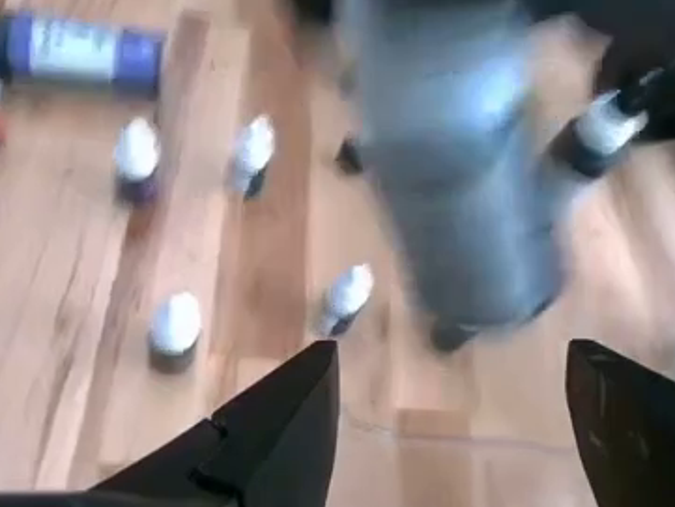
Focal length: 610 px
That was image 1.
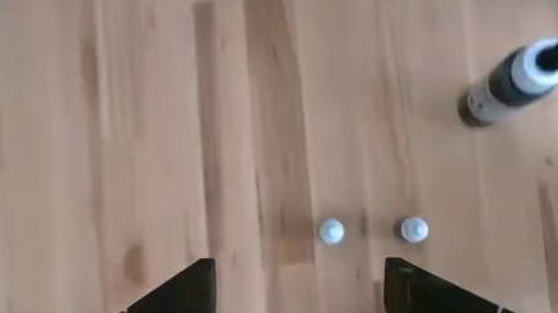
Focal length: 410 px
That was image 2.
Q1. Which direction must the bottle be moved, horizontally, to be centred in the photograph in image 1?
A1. Right

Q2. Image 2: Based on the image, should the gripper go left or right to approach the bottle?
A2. Right

